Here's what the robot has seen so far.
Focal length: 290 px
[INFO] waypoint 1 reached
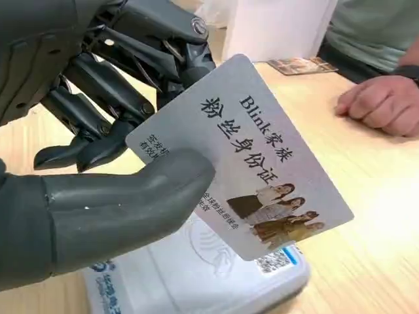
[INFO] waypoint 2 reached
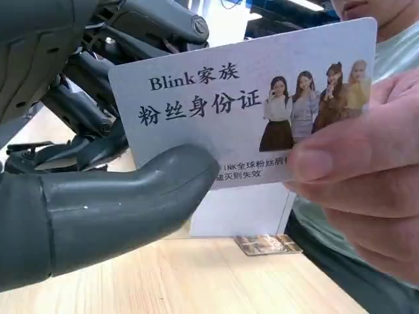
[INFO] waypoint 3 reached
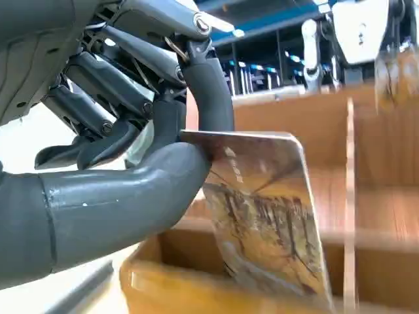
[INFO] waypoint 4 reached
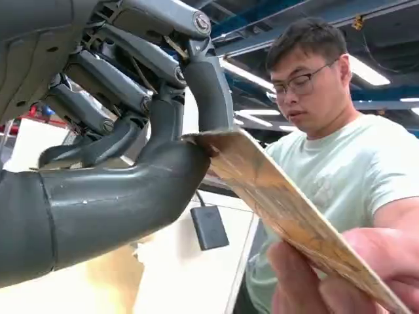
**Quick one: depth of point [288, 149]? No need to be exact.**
Roughly 0.76 metres from the viewpoint.

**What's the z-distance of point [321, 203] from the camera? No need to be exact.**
It's 0.63 metres away.

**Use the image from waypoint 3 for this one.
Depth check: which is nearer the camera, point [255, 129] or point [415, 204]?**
The closer one is point [415, 204].

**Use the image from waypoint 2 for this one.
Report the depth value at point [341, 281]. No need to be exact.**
0.62 metres.

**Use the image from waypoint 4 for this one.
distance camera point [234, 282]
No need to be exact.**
I'd estimate 0.57 metres.

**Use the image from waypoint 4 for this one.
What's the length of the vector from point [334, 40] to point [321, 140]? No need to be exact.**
~0.22 metres

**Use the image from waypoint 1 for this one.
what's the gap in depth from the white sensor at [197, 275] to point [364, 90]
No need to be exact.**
Roughly 0.23 metres.

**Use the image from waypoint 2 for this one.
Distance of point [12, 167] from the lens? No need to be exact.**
0.53 metres or so.

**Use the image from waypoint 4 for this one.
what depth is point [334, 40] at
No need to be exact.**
The camera is 0.58 metres from point [334, 40].

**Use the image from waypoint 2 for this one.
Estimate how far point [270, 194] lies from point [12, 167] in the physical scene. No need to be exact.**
I get 0.50 metres.

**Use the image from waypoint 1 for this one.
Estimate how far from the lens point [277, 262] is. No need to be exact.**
That's 0.18 metres.

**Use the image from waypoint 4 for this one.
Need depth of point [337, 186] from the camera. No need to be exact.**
It's roughly 0.61 metres from the lens.

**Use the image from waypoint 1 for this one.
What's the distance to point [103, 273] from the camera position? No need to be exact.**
0.16 metres, roughly.

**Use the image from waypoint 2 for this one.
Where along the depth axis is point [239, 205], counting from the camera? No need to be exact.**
Close to 0.52 metres.

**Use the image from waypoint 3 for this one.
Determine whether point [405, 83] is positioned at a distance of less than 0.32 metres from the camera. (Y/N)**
Y

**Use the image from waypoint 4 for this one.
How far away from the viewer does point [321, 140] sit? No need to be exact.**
Around 0.69 metres.

